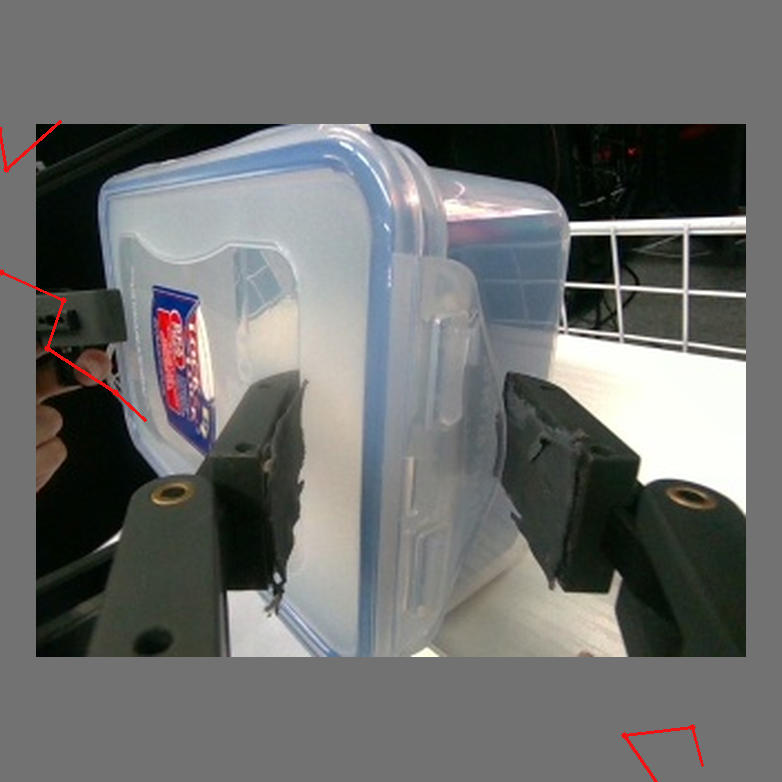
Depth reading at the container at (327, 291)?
9.4 cm.

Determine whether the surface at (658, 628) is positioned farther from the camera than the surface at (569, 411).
No.

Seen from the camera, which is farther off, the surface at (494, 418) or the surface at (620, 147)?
The surface at (620, 147).

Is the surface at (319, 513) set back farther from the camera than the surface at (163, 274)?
No.

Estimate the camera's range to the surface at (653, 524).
6.6 cm.

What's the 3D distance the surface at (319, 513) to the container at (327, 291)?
5.2 cm.

